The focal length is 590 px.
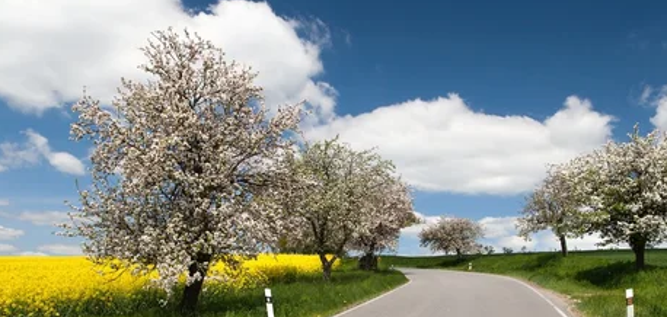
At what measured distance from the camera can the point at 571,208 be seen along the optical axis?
3494 centimetres

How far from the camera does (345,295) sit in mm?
23195

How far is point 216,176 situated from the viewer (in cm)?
1530

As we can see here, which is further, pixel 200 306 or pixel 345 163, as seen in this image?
pixel 345 163

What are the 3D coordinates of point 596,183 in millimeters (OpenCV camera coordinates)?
(14690, 1425, 32333)

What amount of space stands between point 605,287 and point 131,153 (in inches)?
974

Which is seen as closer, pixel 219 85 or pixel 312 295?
pixel 219 85

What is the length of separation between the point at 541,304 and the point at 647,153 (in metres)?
14.4

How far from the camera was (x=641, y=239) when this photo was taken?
99.0 ft

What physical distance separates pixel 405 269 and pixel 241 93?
4907 cm

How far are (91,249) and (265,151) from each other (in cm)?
530

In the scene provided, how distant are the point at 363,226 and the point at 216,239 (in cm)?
1685

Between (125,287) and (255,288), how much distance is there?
5823 mm

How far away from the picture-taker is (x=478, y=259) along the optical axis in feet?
238

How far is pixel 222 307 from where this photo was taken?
18162 millimetres

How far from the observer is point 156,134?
15437mm

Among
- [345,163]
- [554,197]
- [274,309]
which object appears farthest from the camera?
[554,197]

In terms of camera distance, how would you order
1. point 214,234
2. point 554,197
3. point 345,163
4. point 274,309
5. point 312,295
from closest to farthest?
point 214,234
point 274,309
point 312,295
point 345,163
point 554,197

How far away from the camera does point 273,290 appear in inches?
880

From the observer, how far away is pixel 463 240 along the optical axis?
77.8 m

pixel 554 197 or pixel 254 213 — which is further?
pixel 554 197

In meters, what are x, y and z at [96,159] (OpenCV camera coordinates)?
(-6.22, 0.02, 15.66)

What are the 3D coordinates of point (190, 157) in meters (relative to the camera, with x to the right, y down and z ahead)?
(-3.79, -0.02, 15.65)
